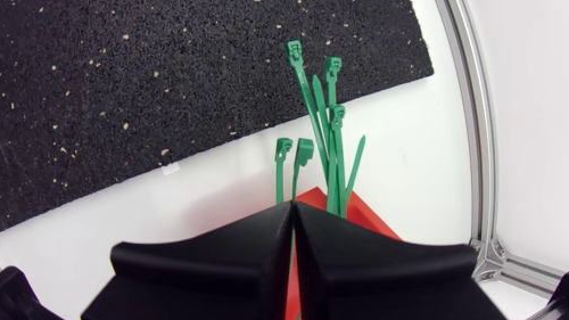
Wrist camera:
Which one's further back, the spot at pixel (355, 196) or the spot at pixel (266, 226)? -> It's the spot at pixel (355, 196).
closer to camera: the spot at pixel (469, 152) or the spot at pixel (207, 194)? -> That would be the spot at pixel (207, 194).
distance from camera to the spot at pixel (401, 142)? -> Around 28.0 cm.
Check: the spot at pixel (397, 56) nearer than 40 cm to camera? Answer yes or no. -> yes
Estimate how far from the lens the spot at pixel (262, 167) is. -> I'd say 22.6 cm.
